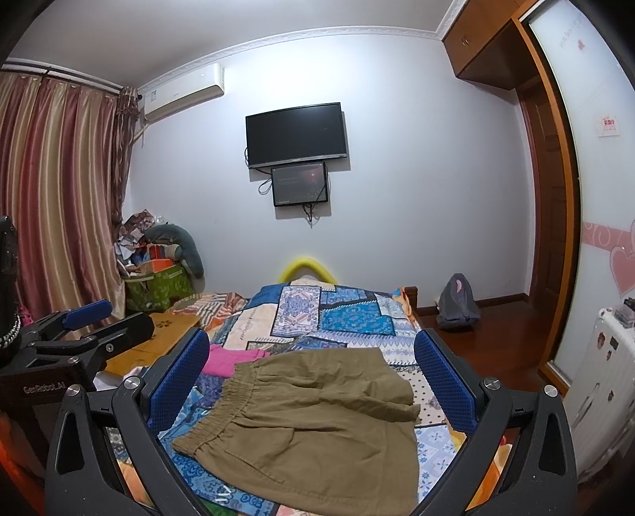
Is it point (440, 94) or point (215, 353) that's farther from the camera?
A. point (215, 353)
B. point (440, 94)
B. point (440, 94)
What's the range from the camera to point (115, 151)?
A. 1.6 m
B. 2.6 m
A. 1.6 m
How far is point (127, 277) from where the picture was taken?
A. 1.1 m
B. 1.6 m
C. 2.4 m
B. 1.6 m
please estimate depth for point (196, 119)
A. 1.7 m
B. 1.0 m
A. 1.7 m
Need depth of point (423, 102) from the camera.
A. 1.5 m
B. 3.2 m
A. 1.5 m
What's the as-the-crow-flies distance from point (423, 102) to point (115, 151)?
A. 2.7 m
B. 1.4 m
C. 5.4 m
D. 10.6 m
A. 2.7 m
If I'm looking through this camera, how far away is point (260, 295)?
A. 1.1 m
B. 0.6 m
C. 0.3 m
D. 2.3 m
A. 1.1 m
